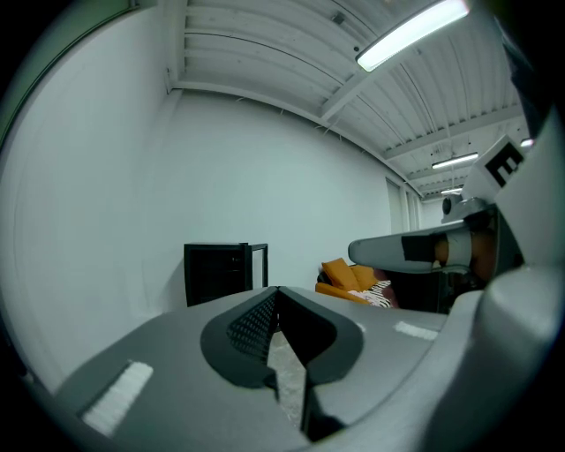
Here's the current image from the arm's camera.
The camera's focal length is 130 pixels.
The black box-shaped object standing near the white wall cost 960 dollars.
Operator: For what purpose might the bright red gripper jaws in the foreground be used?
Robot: The jaws are black, not red; they may be used for grasping objects.
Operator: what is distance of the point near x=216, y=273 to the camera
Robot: 82 cm.
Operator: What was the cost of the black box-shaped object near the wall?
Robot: The black box-shaped object cost 960 dollars.
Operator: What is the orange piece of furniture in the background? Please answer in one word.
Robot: Sofa
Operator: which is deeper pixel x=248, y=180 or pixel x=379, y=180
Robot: Pixel x=379, y=180.
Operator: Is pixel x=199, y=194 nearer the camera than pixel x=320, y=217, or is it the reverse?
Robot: Pixel x=199, y=194.
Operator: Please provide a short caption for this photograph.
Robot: A wrist-mounted camera looks past dark gripper jaws over a grey surface in a white-walled room.
